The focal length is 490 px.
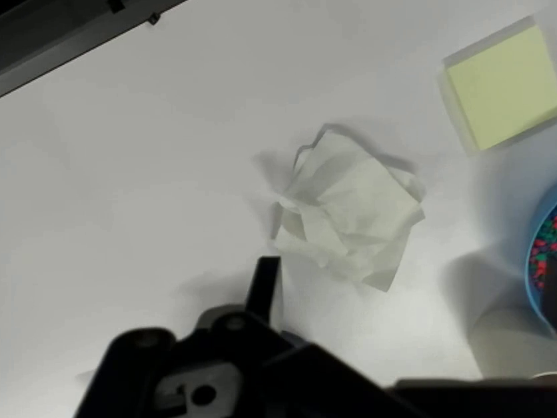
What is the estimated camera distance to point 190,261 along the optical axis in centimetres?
49.4

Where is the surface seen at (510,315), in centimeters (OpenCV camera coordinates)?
(23.2, 10.7, 47.1)

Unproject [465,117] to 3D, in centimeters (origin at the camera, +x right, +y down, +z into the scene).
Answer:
(16.3, -8.0, 41.3)

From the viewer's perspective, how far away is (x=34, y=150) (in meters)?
0.463

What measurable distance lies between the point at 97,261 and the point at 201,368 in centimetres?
42.2

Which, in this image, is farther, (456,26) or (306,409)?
(456,26)

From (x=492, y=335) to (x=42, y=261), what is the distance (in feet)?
1.468

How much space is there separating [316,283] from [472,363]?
20.0cm

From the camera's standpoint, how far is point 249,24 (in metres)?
0.403

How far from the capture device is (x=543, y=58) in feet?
1.271

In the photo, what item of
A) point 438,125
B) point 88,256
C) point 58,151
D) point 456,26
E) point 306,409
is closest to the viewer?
point 306,409

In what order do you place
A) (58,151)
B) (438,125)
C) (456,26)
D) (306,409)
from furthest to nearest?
(58,151) > (438,125) > (456,26) > (306,409)

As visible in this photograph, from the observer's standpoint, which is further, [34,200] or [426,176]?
[34,200]

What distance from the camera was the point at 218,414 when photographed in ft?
0.388

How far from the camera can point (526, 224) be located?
1.478ft

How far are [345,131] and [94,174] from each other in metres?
0.233

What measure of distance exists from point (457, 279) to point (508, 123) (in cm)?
16.3

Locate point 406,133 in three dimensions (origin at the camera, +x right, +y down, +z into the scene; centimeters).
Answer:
(11.3, -6.7, 42.4)

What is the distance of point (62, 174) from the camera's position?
0.470 metres

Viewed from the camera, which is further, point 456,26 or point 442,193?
point 442,193

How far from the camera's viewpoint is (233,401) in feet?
0.390

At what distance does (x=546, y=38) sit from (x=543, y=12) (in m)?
0.021

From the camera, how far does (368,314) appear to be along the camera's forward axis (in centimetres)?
50.4
